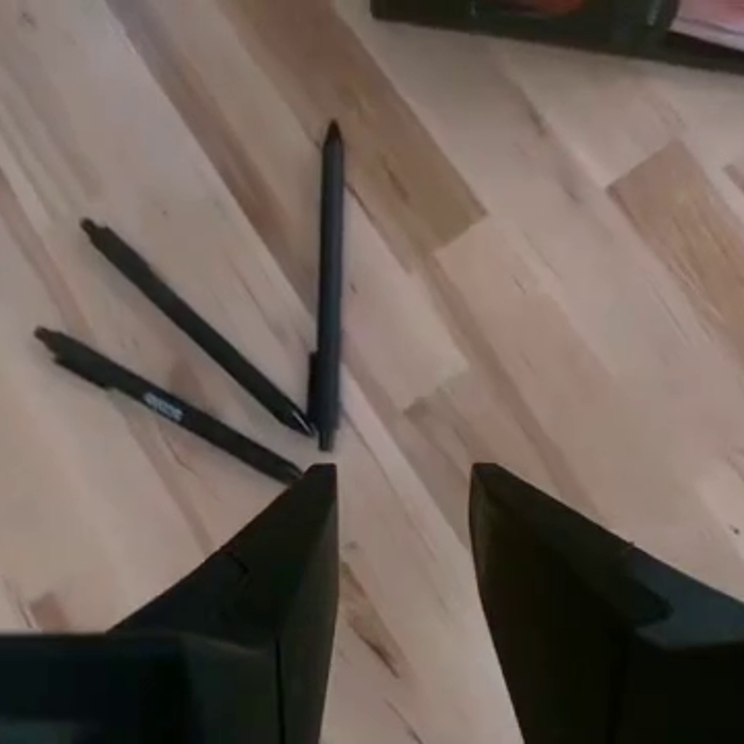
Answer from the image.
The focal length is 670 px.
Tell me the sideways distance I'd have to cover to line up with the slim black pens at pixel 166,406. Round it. Left by 4 inches.
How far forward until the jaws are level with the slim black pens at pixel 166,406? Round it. 7 inches.
